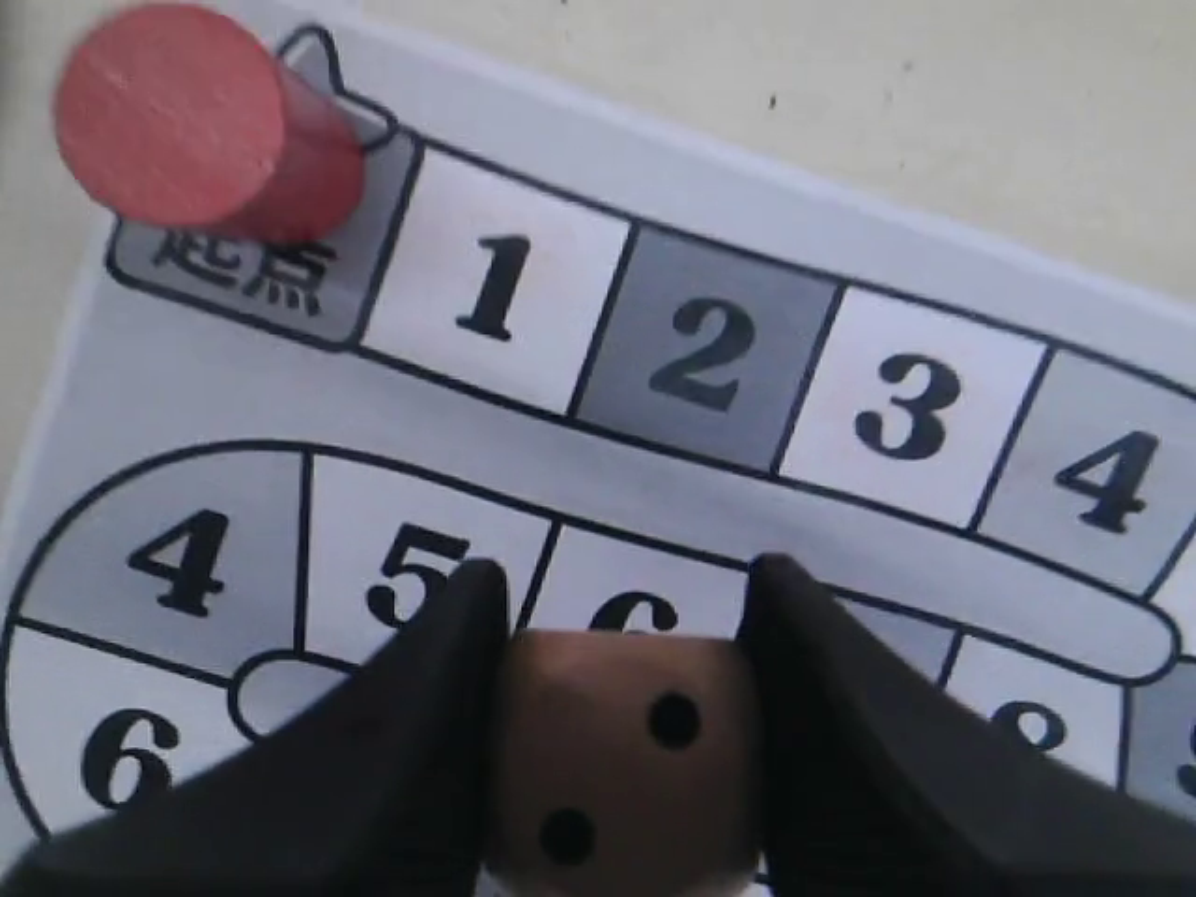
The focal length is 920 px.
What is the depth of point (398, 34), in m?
0.190
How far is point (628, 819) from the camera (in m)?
0.101
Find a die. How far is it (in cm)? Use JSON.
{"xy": [625, 750], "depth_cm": 10.2}
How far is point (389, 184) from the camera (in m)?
0.191
